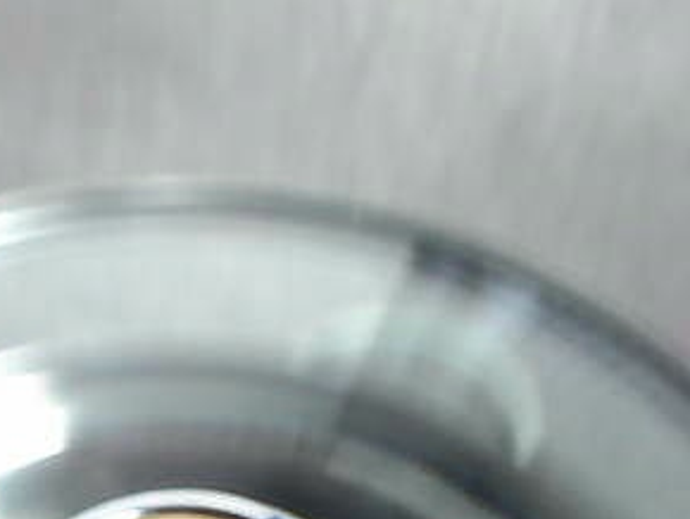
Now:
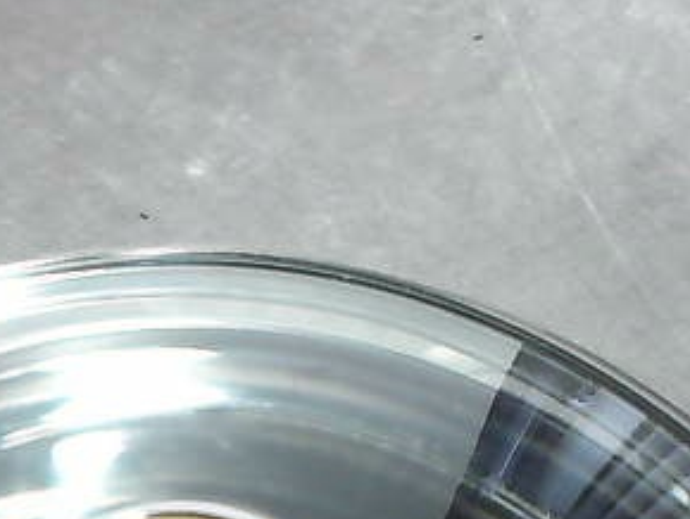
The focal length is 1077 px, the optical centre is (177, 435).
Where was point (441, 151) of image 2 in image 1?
[317, 151]
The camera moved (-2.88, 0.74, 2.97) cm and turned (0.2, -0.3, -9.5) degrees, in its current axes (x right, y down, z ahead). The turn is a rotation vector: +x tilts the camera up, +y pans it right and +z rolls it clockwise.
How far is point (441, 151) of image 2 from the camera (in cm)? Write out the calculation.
Same point in image 1: (317, 151)
Lens distortion: small
With the camera's turn undone = (317, 151) rotated by (-0.2, 0.3, 9.5) degrees = (367, 182)
Parallax in x = 367 − 441 = -74 px
Pixels from centre = 367 − 177 = 190 px
Depth = (focal length × move right − pixels from centre × move ahead) / parallax = (1077 × (-2.88) − 190 × 2.97) / (-74) = (-3101.76 − 564.3) / (-74) = -3666.06 / (-74) = 49.5 cm
